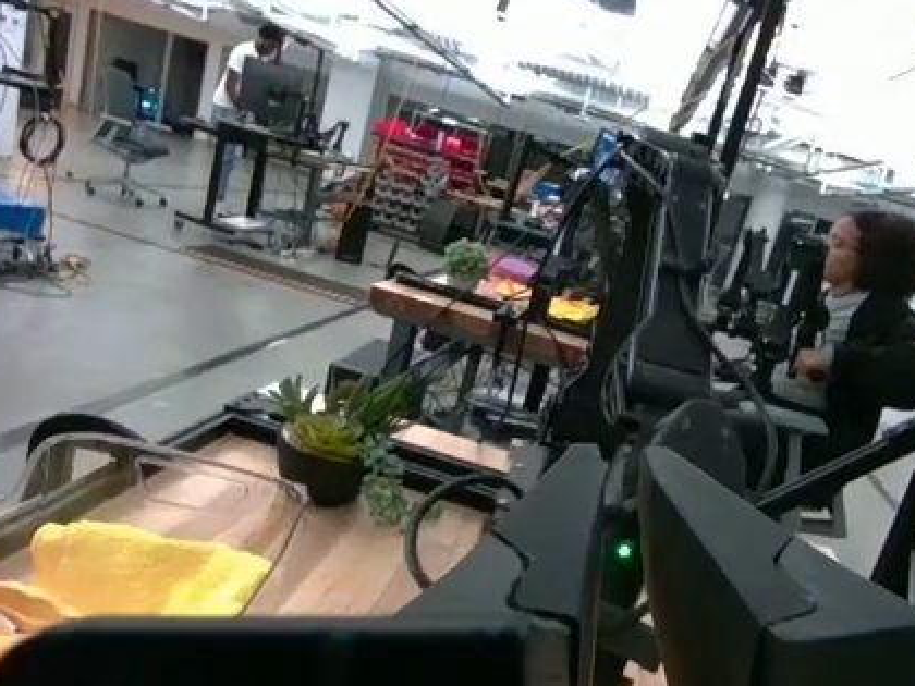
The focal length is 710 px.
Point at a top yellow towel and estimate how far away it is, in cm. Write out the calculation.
Location: (114, 569)
Opposite edges: (33, 569), (269, 569)
Size in the image = 269 - 33 = 236 px
Real size ≈ 14.2 cm
Distance from the camera = focal length × real size / size in the image = 710 × 14.2 / 236 = 42.7 cm
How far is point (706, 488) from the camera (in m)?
0.088
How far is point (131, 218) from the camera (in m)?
5.090
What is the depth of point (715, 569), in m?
0.068
